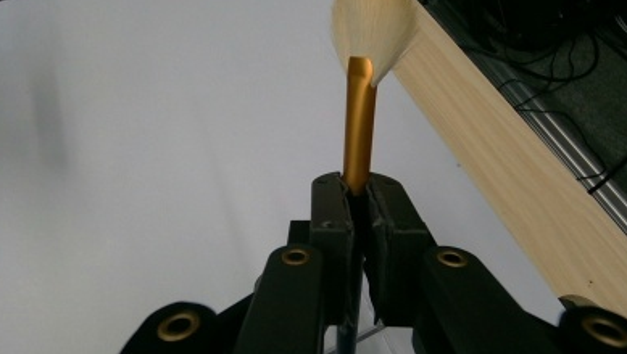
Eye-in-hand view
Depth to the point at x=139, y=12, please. Looks like 39.4 cm.
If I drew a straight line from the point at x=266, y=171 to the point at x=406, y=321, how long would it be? I'd say 23.5 cm.
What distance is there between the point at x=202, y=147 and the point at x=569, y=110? approx 157.7 cm
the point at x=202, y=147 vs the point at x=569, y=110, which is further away The farther one is the point at x=569, y=110.
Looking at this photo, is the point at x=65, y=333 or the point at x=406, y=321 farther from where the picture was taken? I think the point at x=65, y=333.
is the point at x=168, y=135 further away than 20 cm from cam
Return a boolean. true
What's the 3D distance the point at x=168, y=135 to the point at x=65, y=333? approx 17.0 cm
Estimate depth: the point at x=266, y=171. Around 30.0 cm.
